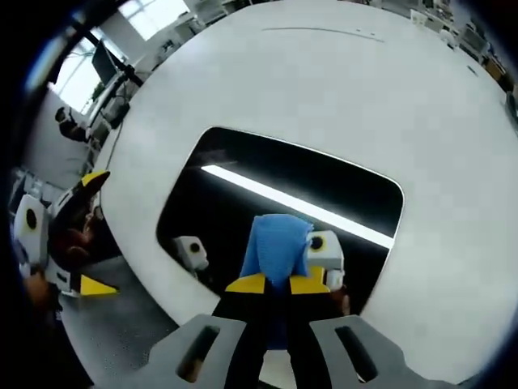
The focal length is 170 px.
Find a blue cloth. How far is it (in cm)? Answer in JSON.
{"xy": [278, 245], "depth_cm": 10.6}
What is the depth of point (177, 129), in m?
0.223
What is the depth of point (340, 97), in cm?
16.4
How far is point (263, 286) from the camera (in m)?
0.085
